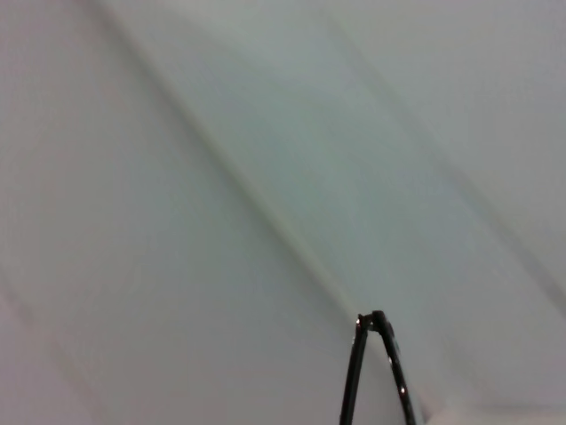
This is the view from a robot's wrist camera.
Given 100 centimetres, is point x=185, y=407 nearer the camera than that?
yes
Between point x=309, y=59 and point x=538, y=208, which is further from where the shot was taken?
point x=309, y=59
How far away does point x=90, y=28 sit from the point where this was shot (cm)? No need to be exact.
about 70 centimetres
i need the depth for point x=69, y=130
(in cm) No need to be exact.
about 72 centimetres
In this image, is point x=203, y=188 over 200 centimetres away from the camera?
no
How far does point x=423, y=122 lie from the point of view of this shot (cm)? No need to be exact.
about 56 centimetres
How far do you reckon point x=538, y=208 is from point x=423, y=122 (cm)? No need to be exact.
about 14 centimetres
